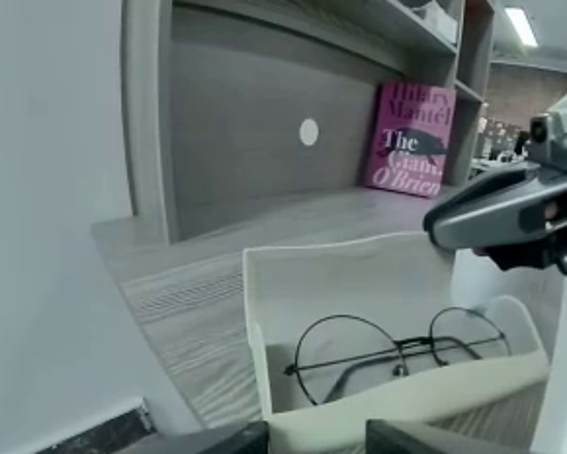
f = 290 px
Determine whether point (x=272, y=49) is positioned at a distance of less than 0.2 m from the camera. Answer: No
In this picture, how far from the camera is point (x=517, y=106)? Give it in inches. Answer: 148.1 in
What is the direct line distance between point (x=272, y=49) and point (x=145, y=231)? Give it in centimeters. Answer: 34.2 cm
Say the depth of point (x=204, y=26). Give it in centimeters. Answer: 37.3 cm
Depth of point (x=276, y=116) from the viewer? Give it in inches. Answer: 19.6 in
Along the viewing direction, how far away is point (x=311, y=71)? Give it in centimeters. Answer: 51.2 cm
